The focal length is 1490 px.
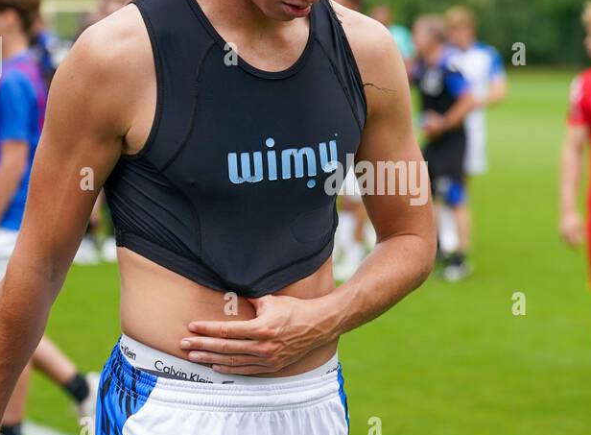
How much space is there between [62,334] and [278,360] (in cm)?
839

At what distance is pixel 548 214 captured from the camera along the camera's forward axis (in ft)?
62.7

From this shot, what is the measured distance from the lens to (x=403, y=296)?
3.49 meters

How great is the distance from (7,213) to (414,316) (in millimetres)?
5439

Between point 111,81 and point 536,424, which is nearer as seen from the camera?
point 111,81

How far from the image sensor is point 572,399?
925 cm

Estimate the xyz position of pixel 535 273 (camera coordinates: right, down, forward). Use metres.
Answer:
(2.35, 0.55, 14.50)

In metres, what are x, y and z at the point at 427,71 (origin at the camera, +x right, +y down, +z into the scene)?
(1.35, -1.50, 15.25)

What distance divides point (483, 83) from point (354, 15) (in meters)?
13.6

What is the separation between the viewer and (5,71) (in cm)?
763

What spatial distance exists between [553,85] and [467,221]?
30.7 meters

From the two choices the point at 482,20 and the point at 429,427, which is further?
the point at 482,20

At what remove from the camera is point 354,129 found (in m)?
3.33

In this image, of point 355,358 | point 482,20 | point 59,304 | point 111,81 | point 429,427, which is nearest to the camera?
point 111,81

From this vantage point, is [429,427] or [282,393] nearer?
[282,393]

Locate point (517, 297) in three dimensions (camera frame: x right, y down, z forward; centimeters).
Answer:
(195, 70, 1301)

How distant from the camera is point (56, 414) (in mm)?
9015

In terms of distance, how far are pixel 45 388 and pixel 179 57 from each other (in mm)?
6978

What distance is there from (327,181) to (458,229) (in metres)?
11.4

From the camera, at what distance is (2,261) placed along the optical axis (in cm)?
755

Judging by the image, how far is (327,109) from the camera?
10.7 feet

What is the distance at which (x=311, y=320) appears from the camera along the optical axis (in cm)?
318

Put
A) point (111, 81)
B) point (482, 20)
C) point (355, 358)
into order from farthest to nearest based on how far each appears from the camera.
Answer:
point (482, 20) → point (355, 358) → point (111, 81)
